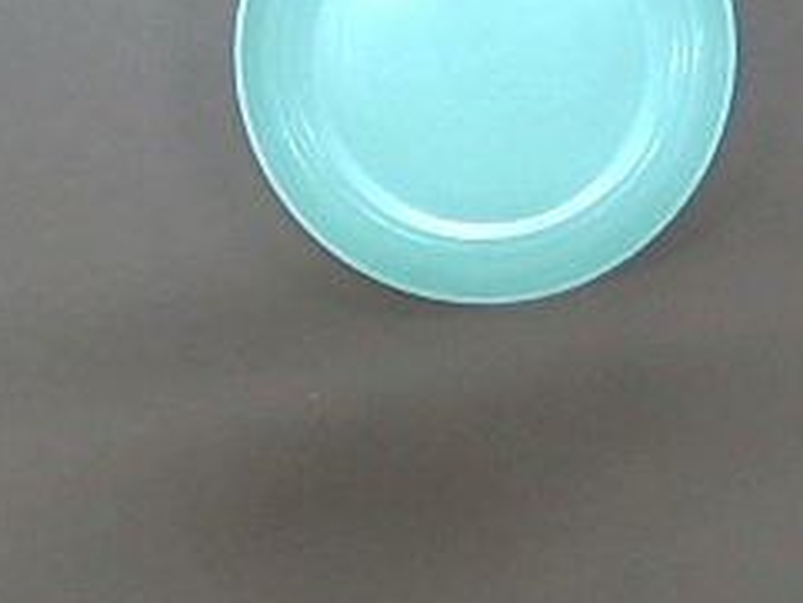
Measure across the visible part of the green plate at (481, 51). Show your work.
True size ≈ 19.6 cm
Edges: (234, 53), (734, 53)
Size in the image = 734 - 234 = 500 px
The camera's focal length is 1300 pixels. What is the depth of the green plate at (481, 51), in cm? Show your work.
Depth = focal length * true size / size in the image = 1300 * 19.6 / 500 = 51.0 cm
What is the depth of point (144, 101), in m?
0.532
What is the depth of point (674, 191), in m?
0.518
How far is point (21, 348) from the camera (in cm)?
54.8
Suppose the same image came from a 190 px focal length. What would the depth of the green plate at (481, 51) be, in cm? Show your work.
Depth = focal length * true size / size in the image = 190 * 19.6 / 500 = 7.4 cm
